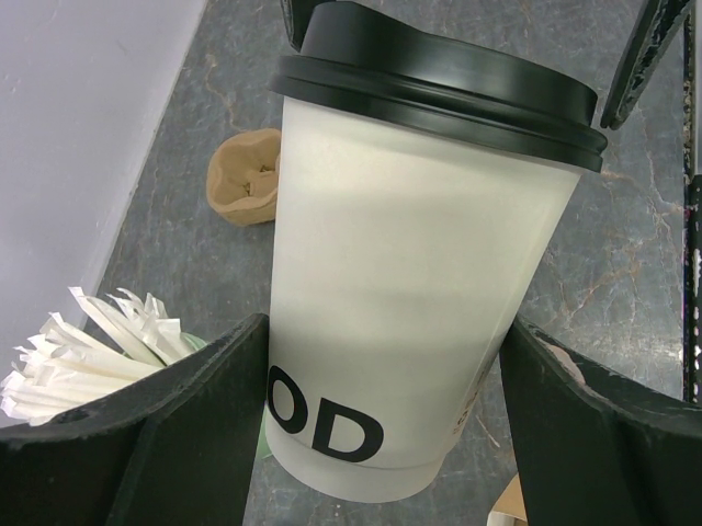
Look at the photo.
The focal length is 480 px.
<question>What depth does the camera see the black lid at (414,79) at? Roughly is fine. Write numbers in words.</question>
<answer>Nine centimetres.</answer>
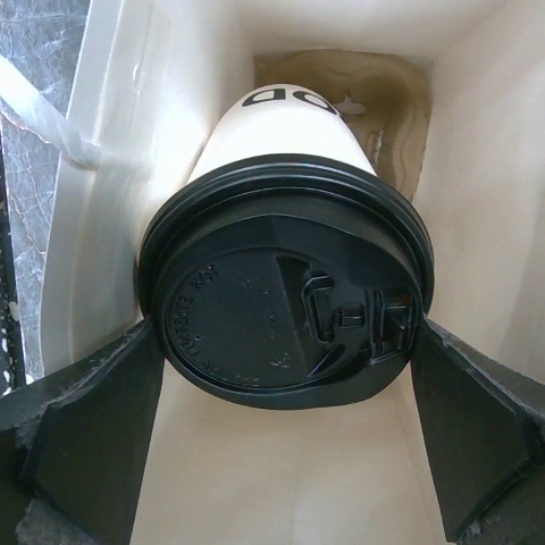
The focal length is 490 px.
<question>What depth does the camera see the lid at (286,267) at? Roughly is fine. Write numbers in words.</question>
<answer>Thirteen centimetres.</answer>
